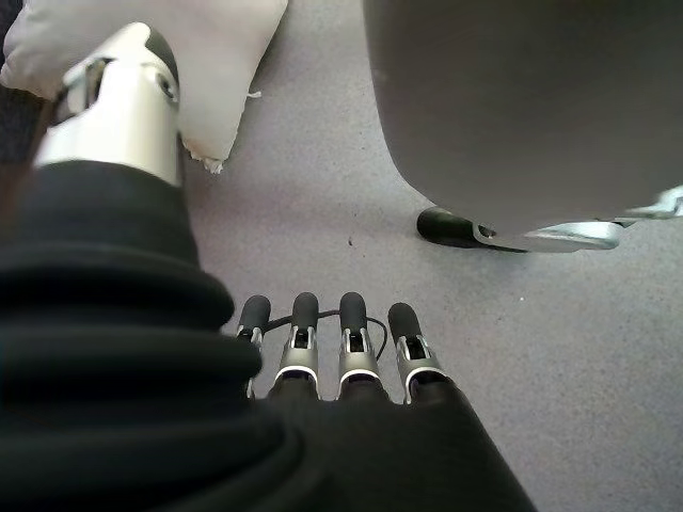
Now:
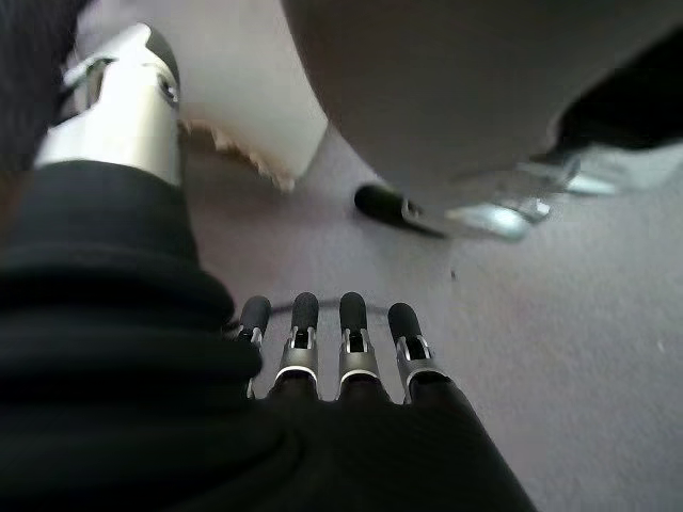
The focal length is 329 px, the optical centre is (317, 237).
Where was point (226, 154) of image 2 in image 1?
hidden
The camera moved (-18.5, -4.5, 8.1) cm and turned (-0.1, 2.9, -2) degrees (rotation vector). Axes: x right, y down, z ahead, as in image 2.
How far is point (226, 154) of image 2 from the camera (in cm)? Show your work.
Same point in image 1: hidden, so can't triangulate
Depth ≈ 66.7 cm
